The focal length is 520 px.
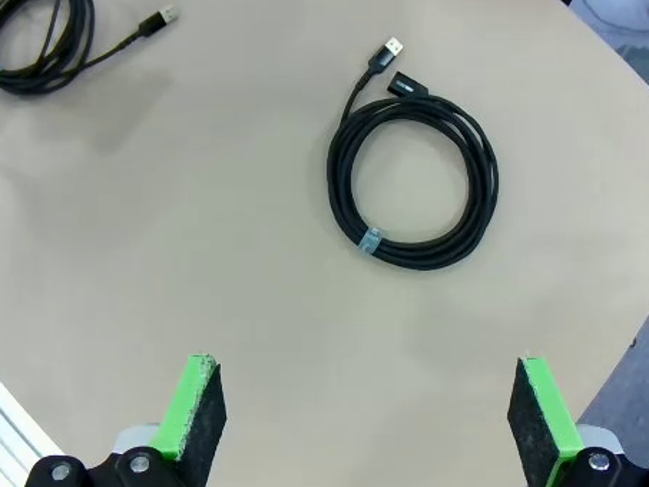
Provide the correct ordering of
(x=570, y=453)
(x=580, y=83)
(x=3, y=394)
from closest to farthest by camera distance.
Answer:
1. (x=570, y=453)
2. (x=3, y=394)
3. (x=580, y=83)

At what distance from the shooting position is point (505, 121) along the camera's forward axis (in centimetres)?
41.6

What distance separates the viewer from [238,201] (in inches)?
15.54

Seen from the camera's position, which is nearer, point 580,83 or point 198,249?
point 198,249

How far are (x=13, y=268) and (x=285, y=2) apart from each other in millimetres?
321

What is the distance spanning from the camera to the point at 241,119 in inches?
15.88

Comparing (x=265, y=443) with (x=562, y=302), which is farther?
(x=562, y=302)

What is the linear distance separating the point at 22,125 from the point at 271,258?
0.250 meters

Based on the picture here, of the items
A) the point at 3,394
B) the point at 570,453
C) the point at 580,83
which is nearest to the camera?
the point at 570,453

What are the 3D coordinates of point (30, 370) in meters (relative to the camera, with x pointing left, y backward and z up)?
(0.237, -0.368, -0.102)

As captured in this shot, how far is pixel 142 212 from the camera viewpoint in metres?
0.390

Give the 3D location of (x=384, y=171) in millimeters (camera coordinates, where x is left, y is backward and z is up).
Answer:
(-47, -404, 57)

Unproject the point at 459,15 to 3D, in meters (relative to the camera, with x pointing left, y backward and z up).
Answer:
(-0.119, -0.428, 0.205)

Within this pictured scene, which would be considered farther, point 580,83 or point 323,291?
point 580,83

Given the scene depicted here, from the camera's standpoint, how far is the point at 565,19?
43.6 cm

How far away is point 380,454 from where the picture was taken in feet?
1.230

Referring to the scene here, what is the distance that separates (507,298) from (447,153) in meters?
0.126

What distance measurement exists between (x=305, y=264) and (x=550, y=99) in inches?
10.21

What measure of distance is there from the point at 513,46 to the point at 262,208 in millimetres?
266

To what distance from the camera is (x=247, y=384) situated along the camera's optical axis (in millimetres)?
377

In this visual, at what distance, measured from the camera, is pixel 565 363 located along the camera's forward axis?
392mm

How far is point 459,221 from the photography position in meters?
0.396

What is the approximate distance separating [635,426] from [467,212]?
1301 mm
